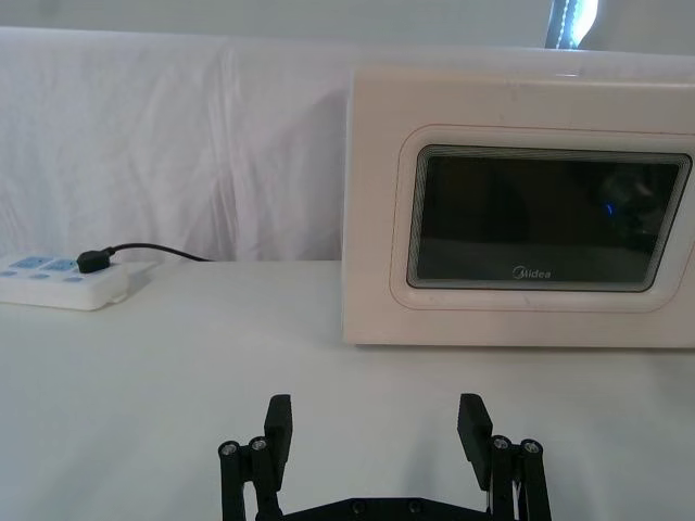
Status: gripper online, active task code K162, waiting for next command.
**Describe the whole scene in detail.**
A pale Midea appliance with a dark glass window stands on the right of a white tabletop, in front of a hanging white cloth. On the left is a white power strip with a black plug and cord attached. The two black jaws of a gripper reach in from the bottom edge.

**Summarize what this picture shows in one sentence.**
A black gripper faces a white table holding a pale microwave-like appliance and a power strip, with a white cloth behind them.

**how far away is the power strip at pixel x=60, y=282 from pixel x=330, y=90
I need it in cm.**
Roughly 41.9 centimeters

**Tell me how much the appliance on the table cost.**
Can't tell from the photo.

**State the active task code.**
K162

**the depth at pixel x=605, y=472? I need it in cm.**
Roughly 28.4 centimeters

